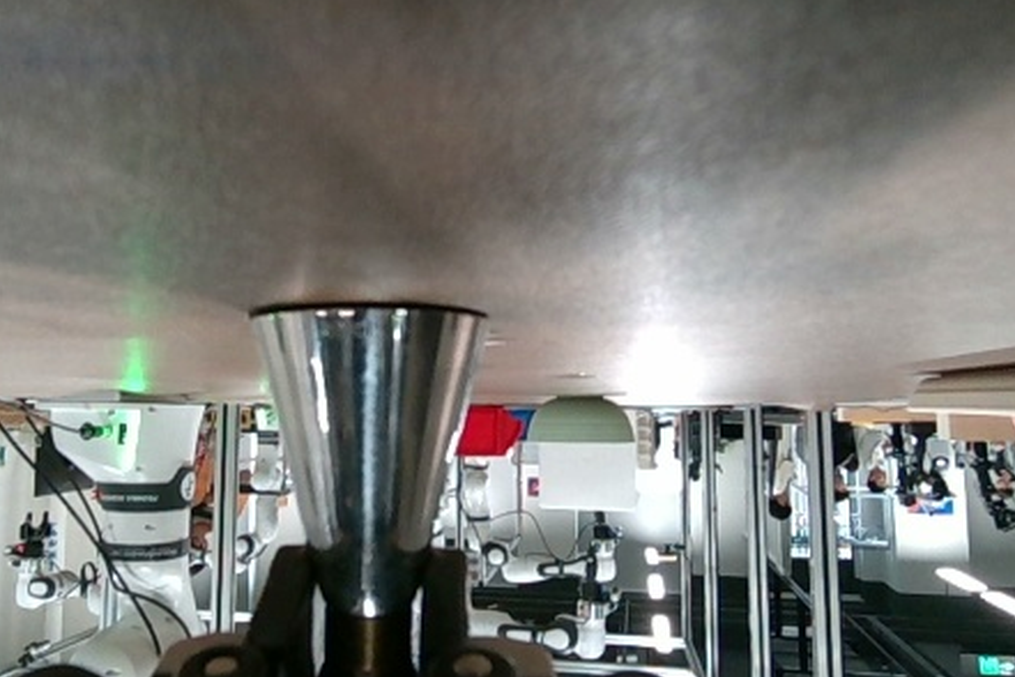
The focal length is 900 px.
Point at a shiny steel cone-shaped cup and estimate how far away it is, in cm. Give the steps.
Location: (374, 378)
Edge pixels: (368, 305), (368, 615)
Apparent size = 615 - 305 = 310 px
Actual size ≈ 4.9 cm
Distance from the camera = focal length * actual size / apparent size = 900 * 4.9 / 310 = 14.2 cm
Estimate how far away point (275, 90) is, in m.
0.055
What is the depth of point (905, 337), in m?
0.215
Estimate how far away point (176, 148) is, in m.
0.067
